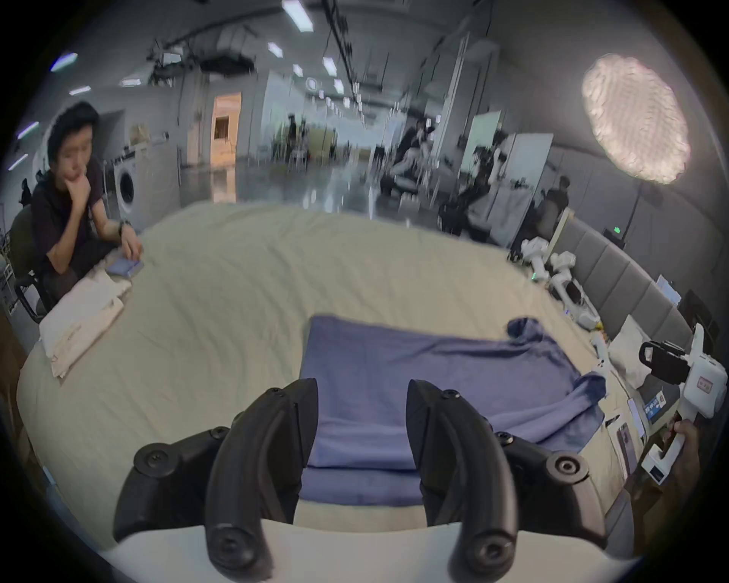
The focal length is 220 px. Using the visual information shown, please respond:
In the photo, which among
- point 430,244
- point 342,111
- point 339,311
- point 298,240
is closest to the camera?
point 339,311

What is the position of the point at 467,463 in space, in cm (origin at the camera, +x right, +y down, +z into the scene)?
(3.0, 5.1, 4.6)

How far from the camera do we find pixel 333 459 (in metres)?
0.20

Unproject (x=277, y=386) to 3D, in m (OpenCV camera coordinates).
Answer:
(-0.119, 0.128, 0.258)

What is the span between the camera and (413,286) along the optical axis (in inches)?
20.54

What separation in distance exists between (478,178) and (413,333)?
106.59 inches

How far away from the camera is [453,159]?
14.867 feet

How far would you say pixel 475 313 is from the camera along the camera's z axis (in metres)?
0.48

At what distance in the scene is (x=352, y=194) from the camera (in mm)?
3447

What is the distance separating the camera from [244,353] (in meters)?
0.28

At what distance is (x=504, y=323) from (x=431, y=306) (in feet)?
0.71

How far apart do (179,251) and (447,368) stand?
70.7 centimetres

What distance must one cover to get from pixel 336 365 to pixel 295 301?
15.6 cm

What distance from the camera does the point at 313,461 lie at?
191 millimetres

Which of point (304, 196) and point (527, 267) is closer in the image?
point (527, 267)

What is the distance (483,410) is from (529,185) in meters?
2.94

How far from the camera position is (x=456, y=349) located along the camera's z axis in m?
0.38

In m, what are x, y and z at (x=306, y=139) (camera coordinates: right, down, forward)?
(-1.700, -4.472, 5.129)

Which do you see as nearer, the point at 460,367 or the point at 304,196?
the point at 460,367

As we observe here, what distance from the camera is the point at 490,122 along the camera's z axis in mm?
2475

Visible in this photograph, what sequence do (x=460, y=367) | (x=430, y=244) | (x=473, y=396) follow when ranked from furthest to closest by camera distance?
(x=430, y=244) → (x=460, y=367) → (x=473, y=396)

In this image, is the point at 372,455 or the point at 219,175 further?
the point at 219,175

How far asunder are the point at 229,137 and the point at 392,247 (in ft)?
23.71
